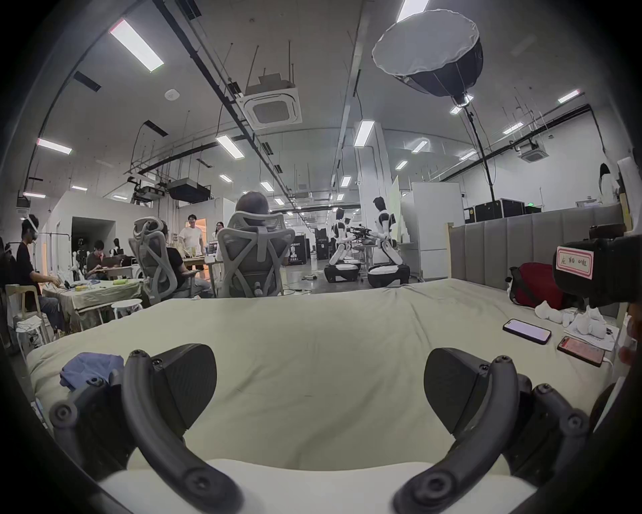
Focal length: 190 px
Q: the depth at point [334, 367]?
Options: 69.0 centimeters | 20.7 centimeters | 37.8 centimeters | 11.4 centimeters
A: 37.8 centimeters
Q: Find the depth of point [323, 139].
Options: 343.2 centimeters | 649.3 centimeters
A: 649.3 centimeters
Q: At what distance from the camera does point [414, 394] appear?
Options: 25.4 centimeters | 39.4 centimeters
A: 25.4 centimeters
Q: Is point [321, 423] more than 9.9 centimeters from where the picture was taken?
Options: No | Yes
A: Yes
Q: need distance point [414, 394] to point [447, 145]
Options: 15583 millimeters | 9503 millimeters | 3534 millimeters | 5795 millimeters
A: 9503 millimeters
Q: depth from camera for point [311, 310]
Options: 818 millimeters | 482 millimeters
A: 818 millimeters
